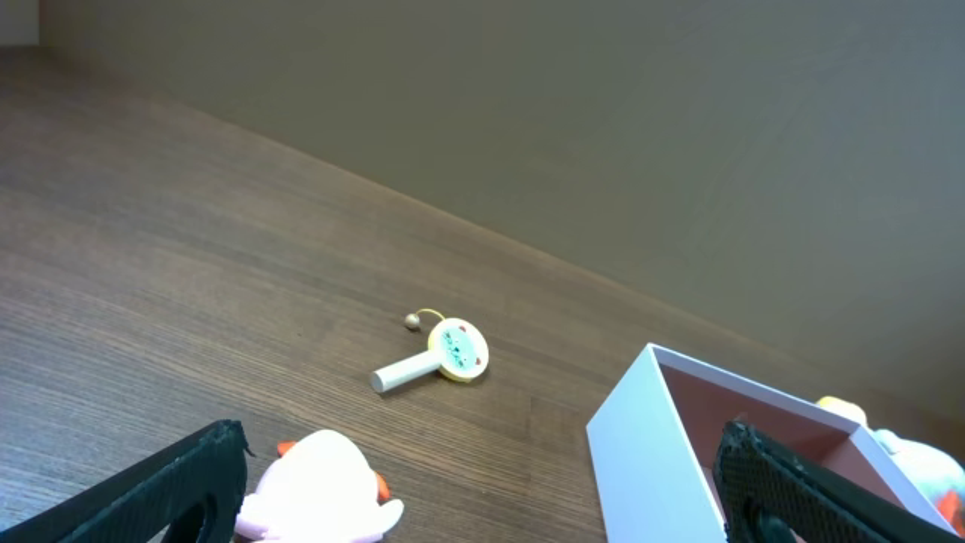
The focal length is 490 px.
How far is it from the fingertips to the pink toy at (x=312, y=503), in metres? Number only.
0.148
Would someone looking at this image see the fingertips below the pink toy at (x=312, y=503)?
no
